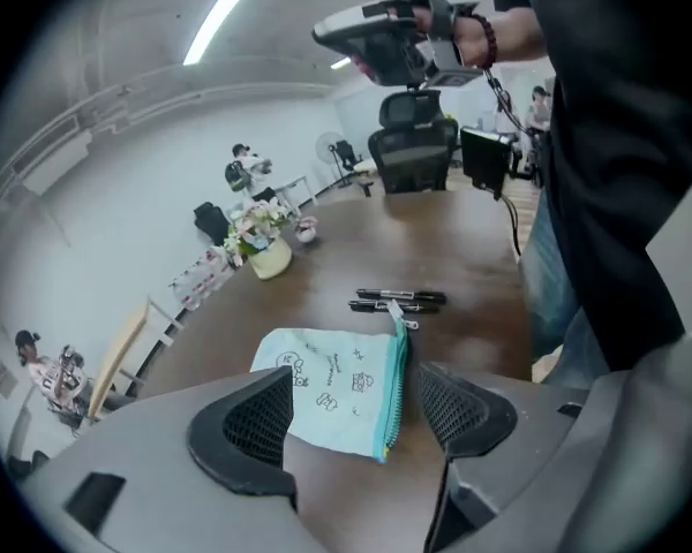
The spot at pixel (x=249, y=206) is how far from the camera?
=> Approximately 398 mm
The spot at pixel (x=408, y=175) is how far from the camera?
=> Approximately 822 mm
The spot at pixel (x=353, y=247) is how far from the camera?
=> Approximately 433 mm
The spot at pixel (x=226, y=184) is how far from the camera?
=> Approximately 2630 mm
